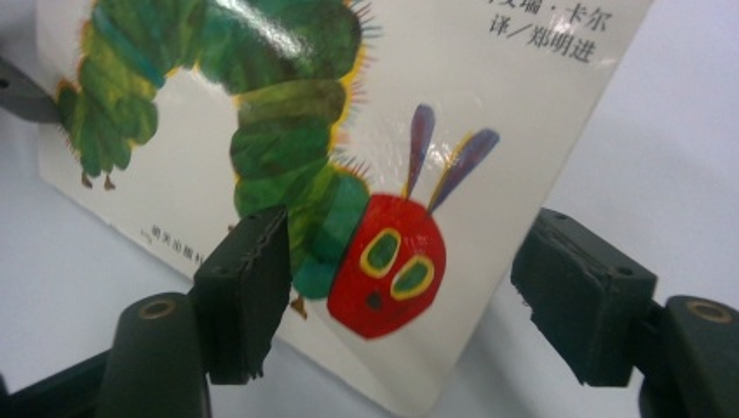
Depth reading at the spot at x=551, y=356 (centimetres)? No need to be exact. Answer: Around 12 cm.
The spot at x=412, y=222 — depth (centimetres)? No need to be exact. Answer: Depth: 10 cm.
From where the camera stands, is the spot at x=316, y=399 or the spot at x=649, y=46 closer? Answer: The spot at x=316, y=399 sits closer.
What distance is there between the spot at x=713, y=263 and the spot at x=537, y=187 (centimetres)? No need to be exact. Answer: Roughly 10 cm in a straight line.
The spot at x=155, y=94 to the spot at x=649, y=46, how far (centimetres)? No need to be exact. Answer: Around 20 cm, point to point.
